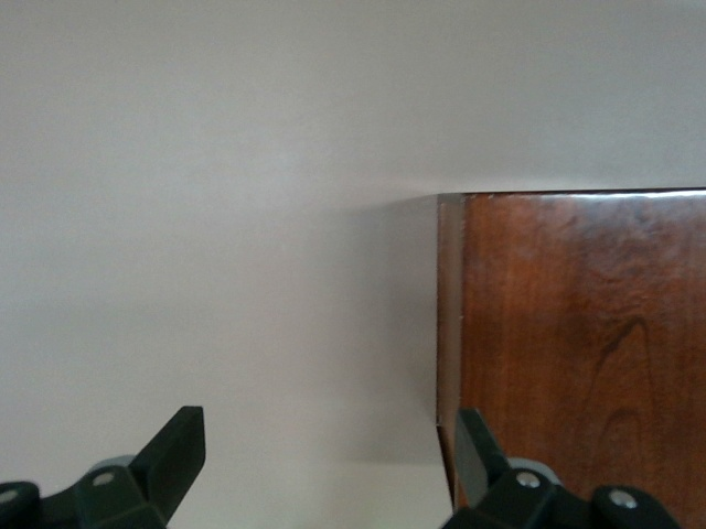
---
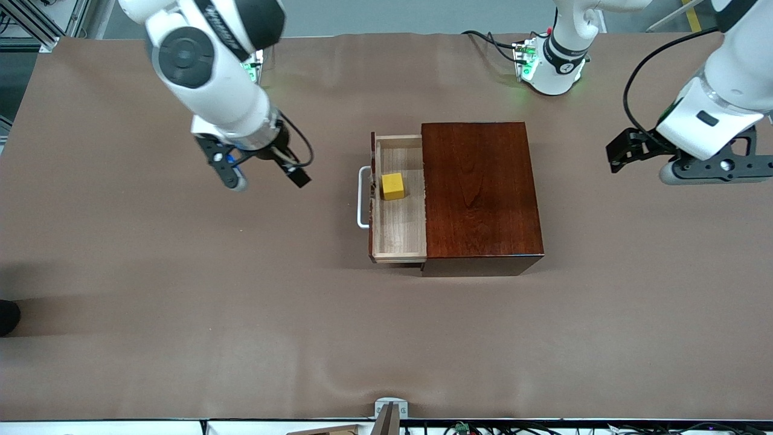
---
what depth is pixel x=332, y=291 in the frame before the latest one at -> 0.618 metres.
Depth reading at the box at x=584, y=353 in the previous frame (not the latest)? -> 0.390 metres, roughly.
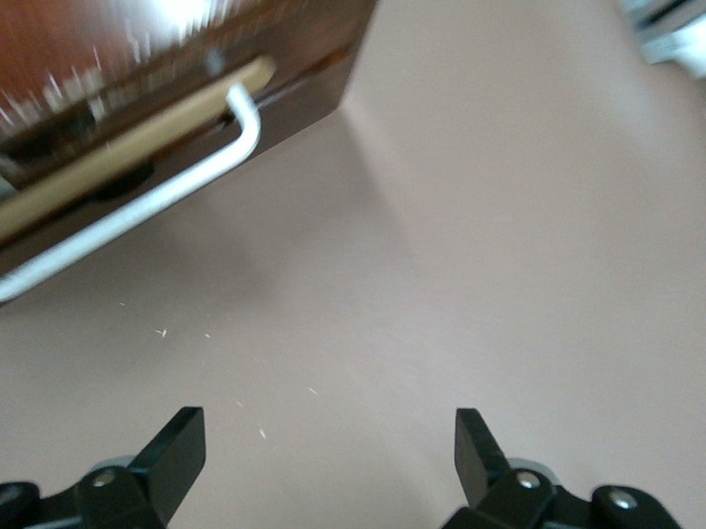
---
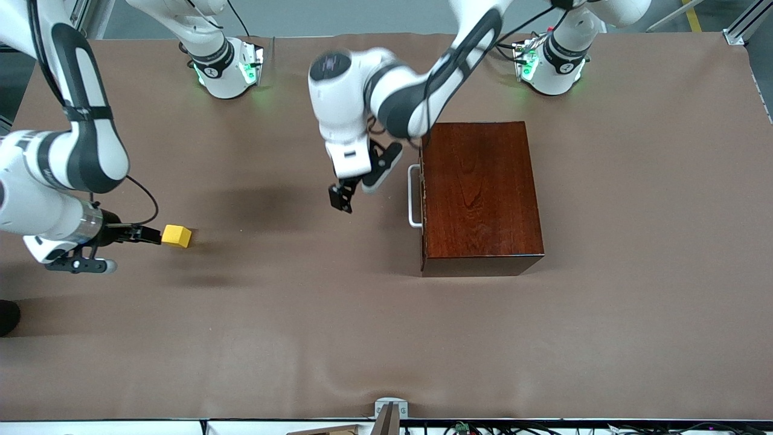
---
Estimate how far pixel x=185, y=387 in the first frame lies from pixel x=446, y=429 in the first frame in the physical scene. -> Straight line: 0.400 metres.
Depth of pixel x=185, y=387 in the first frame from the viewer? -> Approximately 0.661 metres.
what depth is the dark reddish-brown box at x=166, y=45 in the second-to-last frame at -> That's 0.161 metres.
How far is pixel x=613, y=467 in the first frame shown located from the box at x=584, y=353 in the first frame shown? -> Approximately 0.121 metres.
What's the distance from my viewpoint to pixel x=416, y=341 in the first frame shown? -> It's roughly 0.619 metres from the lens.
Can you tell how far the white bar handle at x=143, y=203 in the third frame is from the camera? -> 0.208 metres or so.
